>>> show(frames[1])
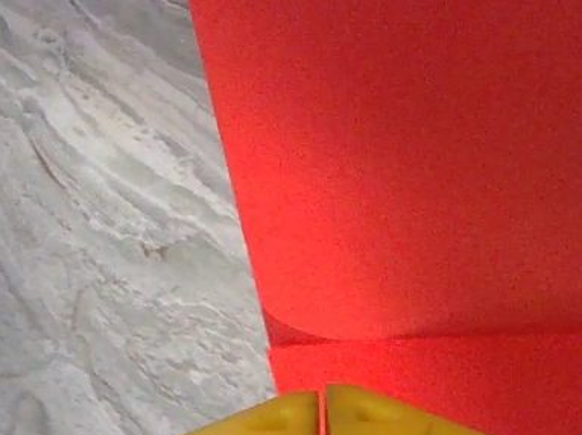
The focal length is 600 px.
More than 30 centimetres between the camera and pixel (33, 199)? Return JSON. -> {"estimate": false}
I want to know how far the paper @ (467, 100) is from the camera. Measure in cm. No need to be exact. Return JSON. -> {"estimate_cm": 12}
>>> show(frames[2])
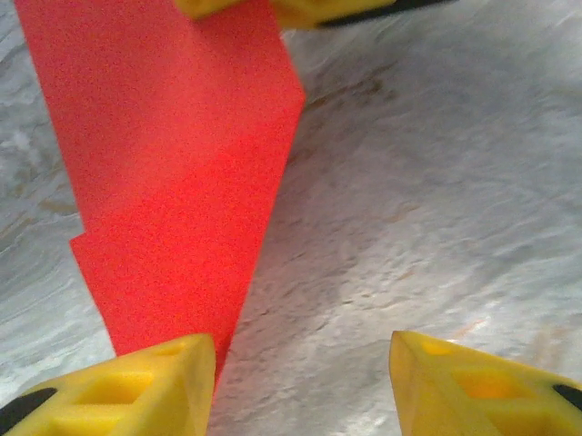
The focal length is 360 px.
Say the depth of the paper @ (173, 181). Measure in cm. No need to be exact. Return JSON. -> {"estimate_cm": 12}
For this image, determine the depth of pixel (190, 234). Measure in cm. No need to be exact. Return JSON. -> {"estimate_cm": 12}
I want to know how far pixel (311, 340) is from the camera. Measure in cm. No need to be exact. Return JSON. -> {"estimate_cm": 13}
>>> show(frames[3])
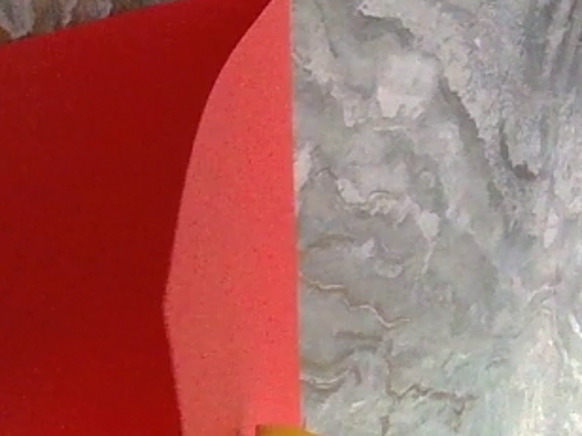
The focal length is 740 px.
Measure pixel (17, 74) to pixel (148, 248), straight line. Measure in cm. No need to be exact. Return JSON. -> {"estimate_cm": 3}
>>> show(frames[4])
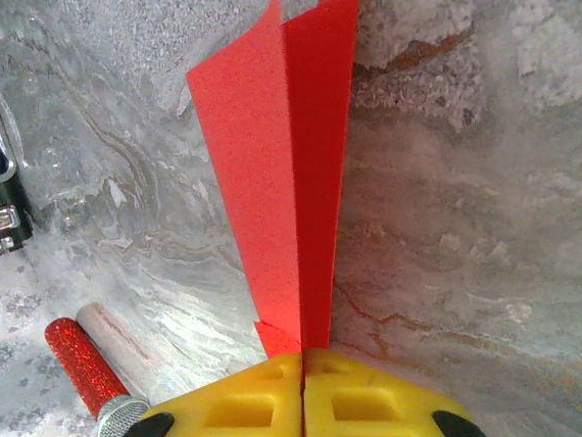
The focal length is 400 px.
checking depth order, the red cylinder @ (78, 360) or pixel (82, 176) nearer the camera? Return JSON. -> {"estimate": "pixel (82, 176)"}
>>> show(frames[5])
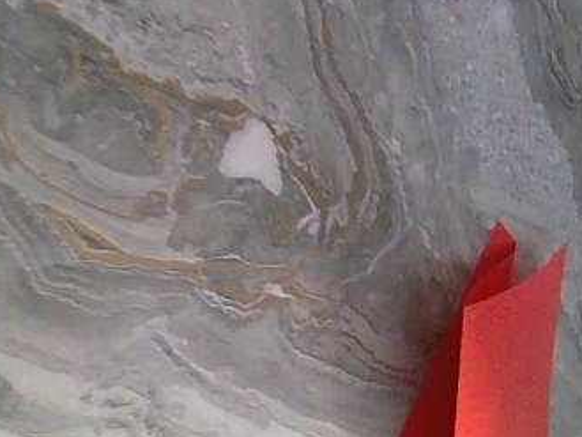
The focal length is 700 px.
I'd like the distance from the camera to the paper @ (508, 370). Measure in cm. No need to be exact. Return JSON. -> {"estimate_cm": 25}
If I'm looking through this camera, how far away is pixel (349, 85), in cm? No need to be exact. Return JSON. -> {"estimate_cm": 21}
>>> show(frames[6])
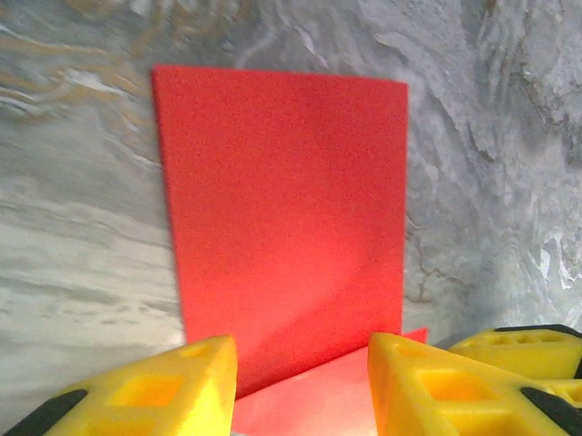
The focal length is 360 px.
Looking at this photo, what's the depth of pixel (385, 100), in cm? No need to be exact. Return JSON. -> {"estimate_cm": 14}
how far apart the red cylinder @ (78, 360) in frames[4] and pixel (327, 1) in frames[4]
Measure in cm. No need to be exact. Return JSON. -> {"estimate_cm": 49}
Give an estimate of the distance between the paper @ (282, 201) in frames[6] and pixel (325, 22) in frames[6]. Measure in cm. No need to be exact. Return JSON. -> {"estimate_cm": 6}
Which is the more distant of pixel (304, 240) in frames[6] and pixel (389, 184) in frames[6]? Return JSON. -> {"estimate": "pixel (389, 184) in frames[6]"}
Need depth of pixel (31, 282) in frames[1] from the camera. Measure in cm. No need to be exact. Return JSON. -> {"estimate_cm": 23}
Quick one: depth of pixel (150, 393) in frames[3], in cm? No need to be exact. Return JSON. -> {"estimate_cm": 11}
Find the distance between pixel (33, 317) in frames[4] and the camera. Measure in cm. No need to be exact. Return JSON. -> {"estimate_cm": 67}
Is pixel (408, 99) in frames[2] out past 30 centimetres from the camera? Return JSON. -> {"estimate": false}
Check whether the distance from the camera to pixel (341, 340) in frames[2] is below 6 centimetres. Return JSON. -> {"estimate": false}
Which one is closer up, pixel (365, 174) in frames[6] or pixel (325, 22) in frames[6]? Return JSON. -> {"estimate": "pixel (325, 22) in frames[6]"}
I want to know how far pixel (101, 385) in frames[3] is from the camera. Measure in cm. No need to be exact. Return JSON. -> {"estimate_cm": 11}
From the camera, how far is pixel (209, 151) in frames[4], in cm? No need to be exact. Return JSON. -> {"estimate_cm": 16}
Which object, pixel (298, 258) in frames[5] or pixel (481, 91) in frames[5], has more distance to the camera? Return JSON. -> {"estimate": "pixel (481, 91) in frames[5]"}
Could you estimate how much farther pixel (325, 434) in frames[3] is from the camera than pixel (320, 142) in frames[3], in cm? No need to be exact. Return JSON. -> {"estimate_cm": 4}
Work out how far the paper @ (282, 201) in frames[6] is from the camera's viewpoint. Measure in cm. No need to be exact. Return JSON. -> {"estimate_cm": 12}
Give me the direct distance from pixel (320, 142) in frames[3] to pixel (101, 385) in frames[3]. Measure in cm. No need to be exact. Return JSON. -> {"estimate_cm": 6}
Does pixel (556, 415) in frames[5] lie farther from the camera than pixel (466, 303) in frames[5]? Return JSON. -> {"estimate": true}
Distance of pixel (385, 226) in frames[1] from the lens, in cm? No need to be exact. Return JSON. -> {"estimate_cm": 13}
